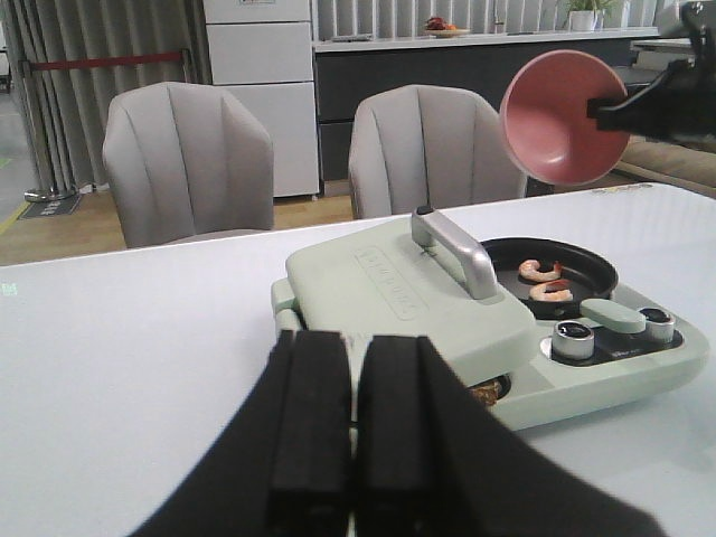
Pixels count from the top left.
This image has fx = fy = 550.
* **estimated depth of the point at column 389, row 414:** 3 in
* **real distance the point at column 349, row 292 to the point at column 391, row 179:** 39 in
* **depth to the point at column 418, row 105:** 58 in
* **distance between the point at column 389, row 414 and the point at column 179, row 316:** 25 in
